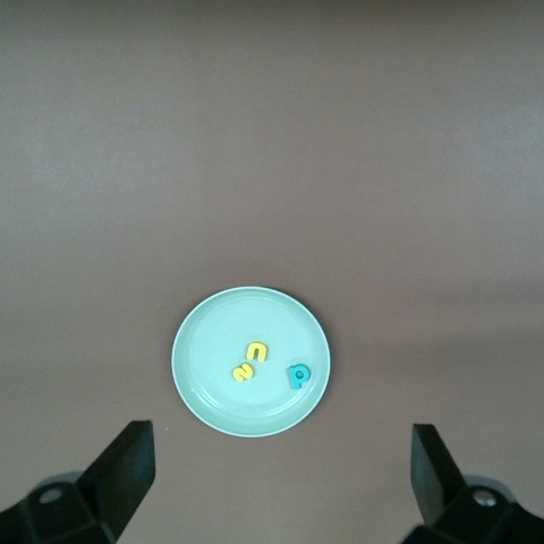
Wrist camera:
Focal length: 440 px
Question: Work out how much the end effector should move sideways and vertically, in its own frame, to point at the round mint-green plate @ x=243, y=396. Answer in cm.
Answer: Shift 8.0 cm left and 14.7 cm down.

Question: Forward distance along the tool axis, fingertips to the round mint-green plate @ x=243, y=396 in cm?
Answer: 39.7 cm.

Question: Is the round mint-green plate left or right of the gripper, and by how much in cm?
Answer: About 8.0 cm left, I think.

